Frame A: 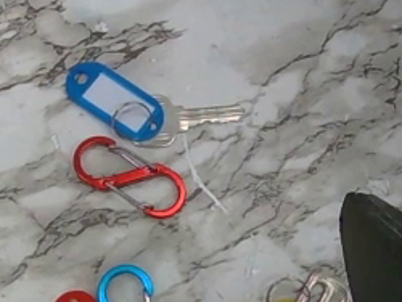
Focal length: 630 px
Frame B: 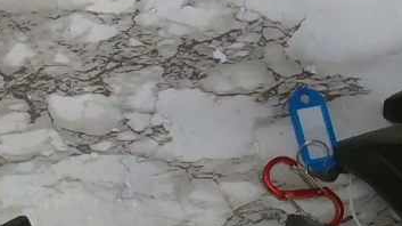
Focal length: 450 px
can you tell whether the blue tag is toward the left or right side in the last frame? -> Right
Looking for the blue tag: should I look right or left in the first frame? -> Left
